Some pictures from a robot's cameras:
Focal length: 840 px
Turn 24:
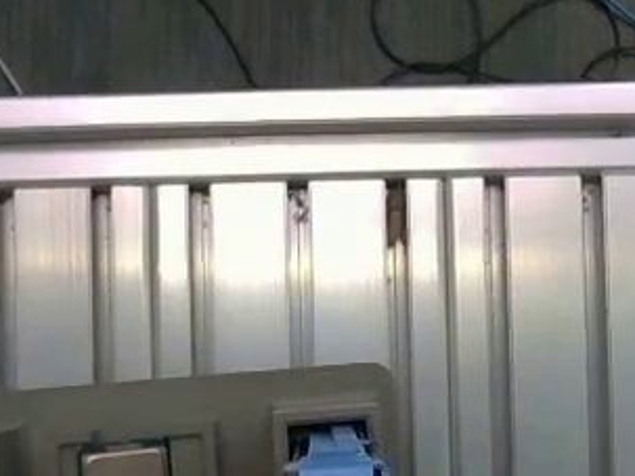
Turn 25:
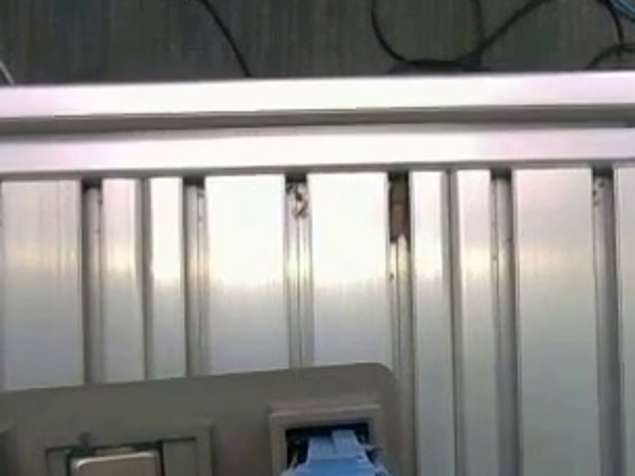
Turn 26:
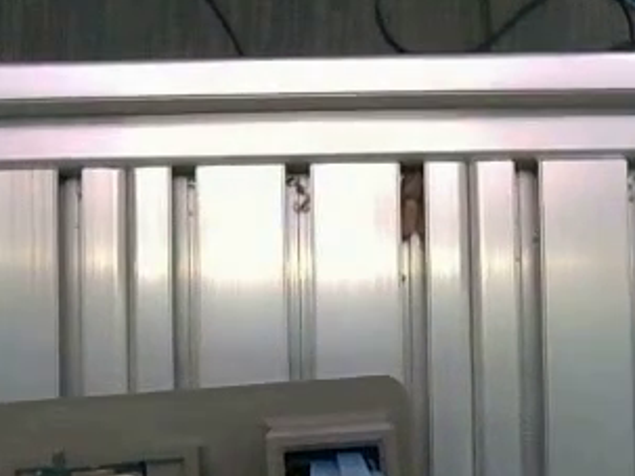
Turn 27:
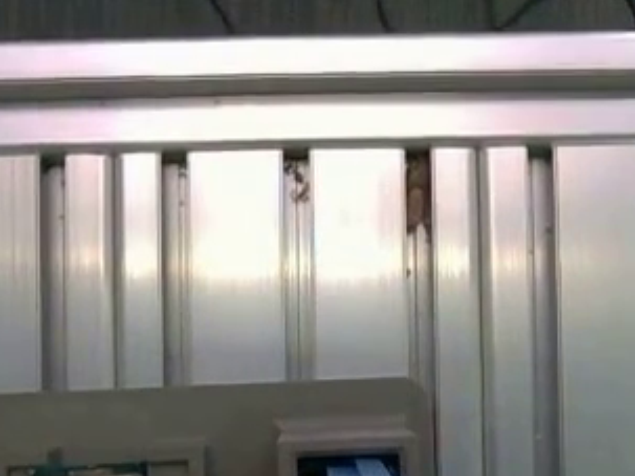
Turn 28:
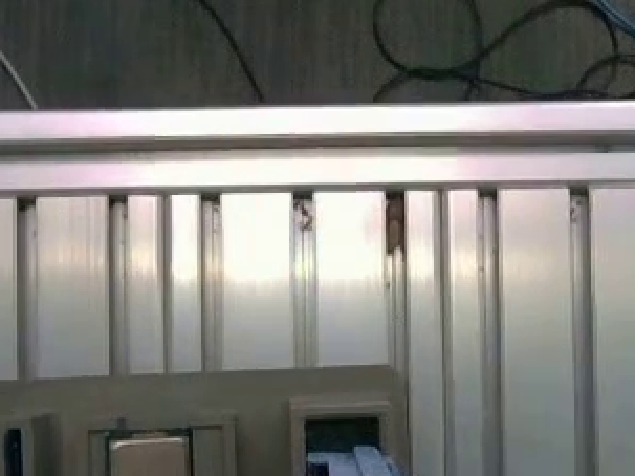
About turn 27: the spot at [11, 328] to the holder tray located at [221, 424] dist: 7.7 cm.
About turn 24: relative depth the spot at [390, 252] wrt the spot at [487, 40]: -87.9 cm.
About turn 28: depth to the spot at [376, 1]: 125.5 cm.
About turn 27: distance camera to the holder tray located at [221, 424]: 25.5 cm.
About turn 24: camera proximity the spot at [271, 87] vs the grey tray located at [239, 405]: The grey tray located at [239, 405].
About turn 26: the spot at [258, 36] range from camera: 117.4 cm.
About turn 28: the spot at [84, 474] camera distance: 32.8 cm.
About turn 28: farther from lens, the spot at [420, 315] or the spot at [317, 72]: The spot at [317, 72].
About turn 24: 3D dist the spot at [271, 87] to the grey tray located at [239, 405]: 93.8 cm.
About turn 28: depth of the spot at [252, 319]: 35.7 cm.
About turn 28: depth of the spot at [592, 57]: 124.9 cm.
